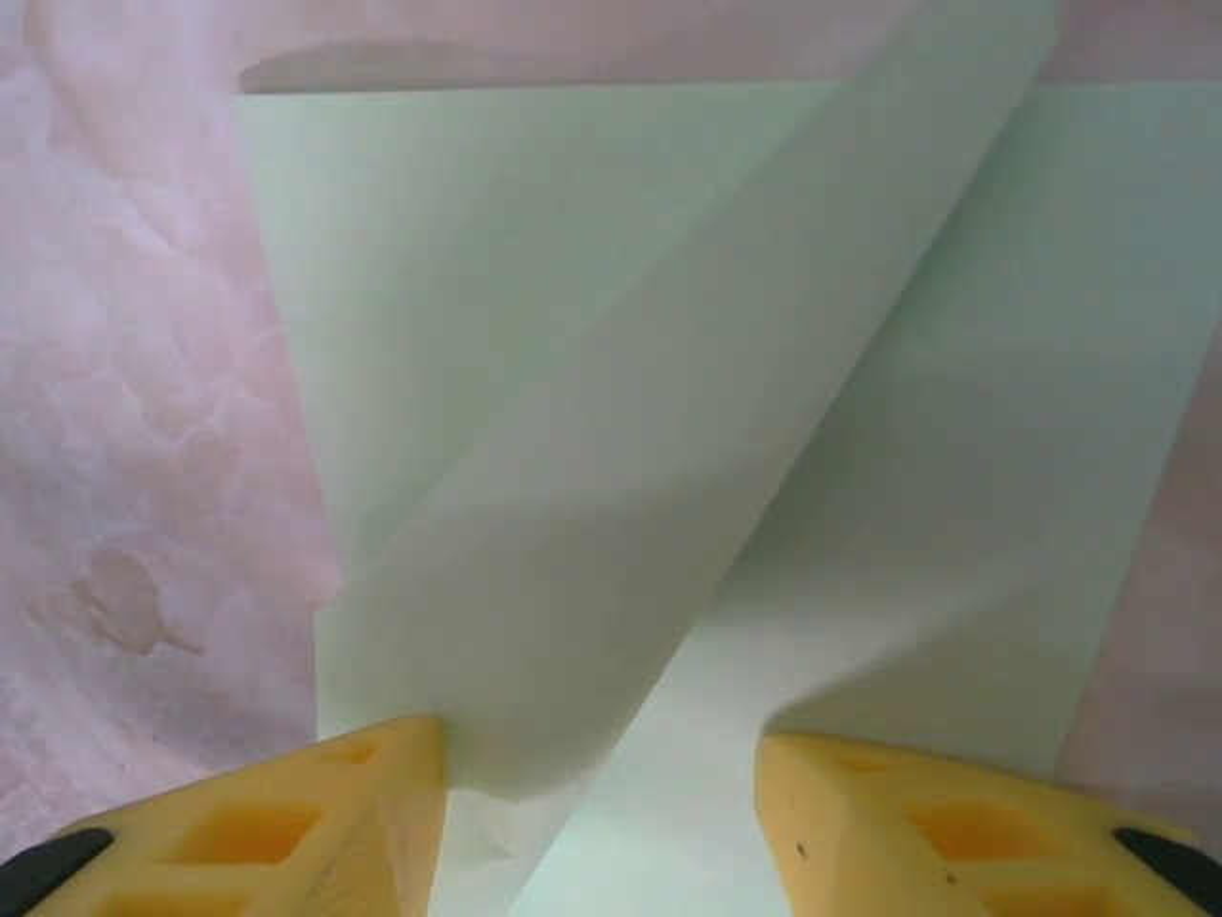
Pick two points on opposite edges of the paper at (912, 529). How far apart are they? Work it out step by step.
Real span ≈ 2.9 cm
Endpoints: (802, 460), (1094, 645)
Span in pixels = √((1094 − 802)² + (645 − 460)²) = 346 px
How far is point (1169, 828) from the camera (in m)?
0.064
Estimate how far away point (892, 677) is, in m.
0.075
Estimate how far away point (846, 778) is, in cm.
7.2
